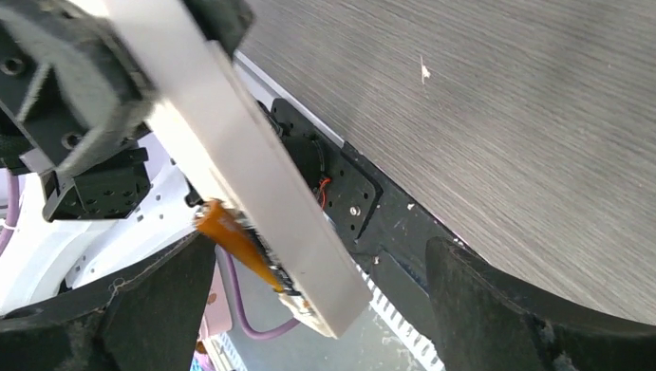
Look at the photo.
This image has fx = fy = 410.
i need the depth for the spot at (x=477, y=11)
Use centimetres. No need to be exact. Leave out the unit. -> 30
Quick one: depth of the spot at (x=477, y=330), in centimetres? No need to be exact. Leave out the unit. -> 10
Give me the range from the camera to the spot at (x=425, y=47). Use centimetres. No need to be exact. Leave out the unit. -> 34
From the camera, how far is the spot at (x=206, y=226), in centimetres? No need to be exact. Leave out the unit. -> 13
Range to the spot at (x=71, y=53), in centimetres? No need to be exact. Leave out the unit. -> 9
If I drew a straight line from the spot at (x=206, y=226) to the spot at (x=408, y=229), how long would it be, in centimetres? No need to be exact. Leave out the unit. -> 27
